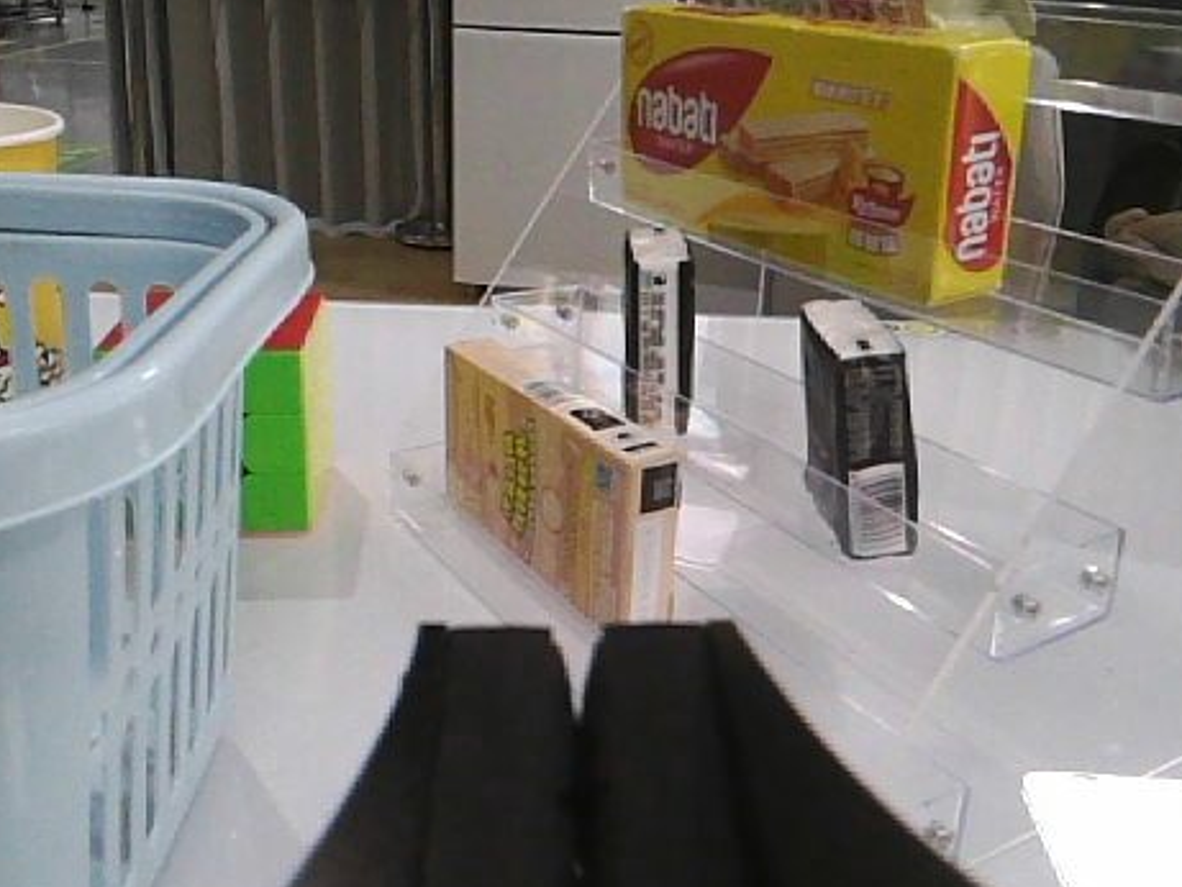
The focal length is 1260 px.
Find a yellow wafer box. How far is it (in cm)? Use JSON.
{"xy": [839, 149], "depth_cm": 46.3}
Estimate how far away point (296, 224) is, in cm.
37.7
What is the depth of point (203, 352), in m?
0.28
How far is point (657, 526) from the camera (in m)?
0.46
